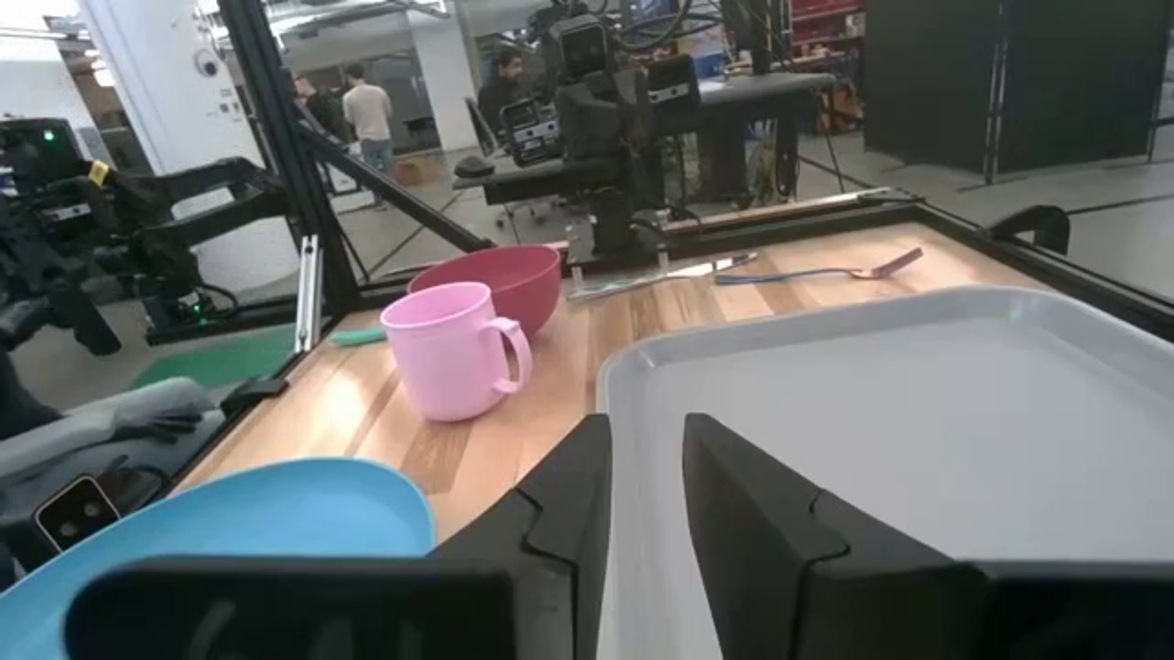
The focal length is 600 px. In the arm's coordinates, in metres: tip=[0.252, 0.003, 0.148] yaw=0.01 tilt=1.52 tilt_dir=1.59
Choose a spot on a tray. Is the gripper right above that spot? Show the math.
Tray: at (918, 404)
Spot straight below the gripper: below the image
Gap right in the image ≈ 0.180 m
Gap up in the image ≈ 0.242 m
Image right, in the arm's axes = (cos(yaw), sin(yaw)) = (cos(0.01), sin(0.01)) = (1.000, 0.010)
Image up, in the arm's axes = (-sin(yaw), cos(yaw)) = (-0.010, 1.000)
Move = gap right * image right + gap up * image up = 0.180 * (1.000, 0.010) + 0.242 * (-0.010, 1.000) = (0.178, 0.244) m
New position = tip + move = (0.252, 0.003) + (0.178, 0.244) = (0.430, 0.247) m
Distance to move = sqrt(0.178^2 + 0.244^2) = 0.302 m
Lined up (within 0.02 m)? 0.302 >= 0.02, so no
